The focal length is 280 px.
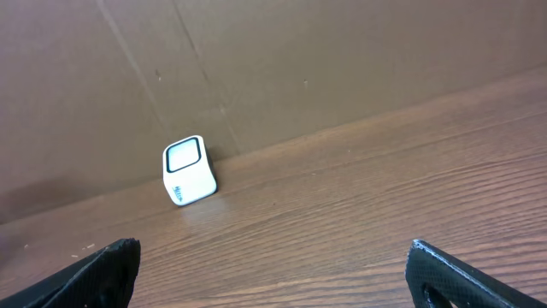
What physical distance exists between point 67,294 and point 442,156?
459 mm

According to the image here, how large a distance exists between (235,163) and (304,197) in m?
0.244

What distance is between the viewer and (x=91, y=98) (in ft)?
2.085

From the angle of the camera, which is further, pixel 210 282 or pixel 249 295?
pixel 210 282

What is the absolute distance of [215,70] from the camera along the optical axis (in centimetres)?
58.6

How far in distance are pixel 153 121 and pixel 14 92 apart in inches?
13.00

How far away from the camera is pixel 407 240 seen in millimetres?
301

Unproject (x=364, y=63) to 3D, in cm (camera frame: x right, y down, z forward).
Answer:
(18.9, -18.1, 56.0)

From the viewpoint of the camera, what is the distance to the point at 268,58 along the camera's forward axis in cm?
56.8

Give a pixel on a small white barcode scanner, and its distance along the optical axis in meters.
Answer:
(189, 171), 0.520 meters

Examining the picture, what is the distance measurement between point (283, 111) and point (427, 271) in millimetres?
551

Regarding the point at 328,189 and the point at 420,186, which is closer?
the point at 420,186

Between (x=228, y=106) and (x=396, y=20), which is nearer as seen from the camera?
(x=396, y=20)

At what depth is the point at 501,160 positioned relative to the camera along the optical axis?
361mm

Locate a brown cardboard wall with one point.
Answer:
[325,69]

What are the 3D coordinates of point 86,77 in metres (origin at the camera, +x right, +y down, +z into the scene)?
(-0.411, -0.168, 0.613)

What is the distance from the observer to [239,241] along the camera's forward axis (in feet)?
1.288

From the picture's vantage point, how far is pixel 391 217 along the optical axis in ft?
1.111

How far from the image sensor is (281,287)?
0.303 m
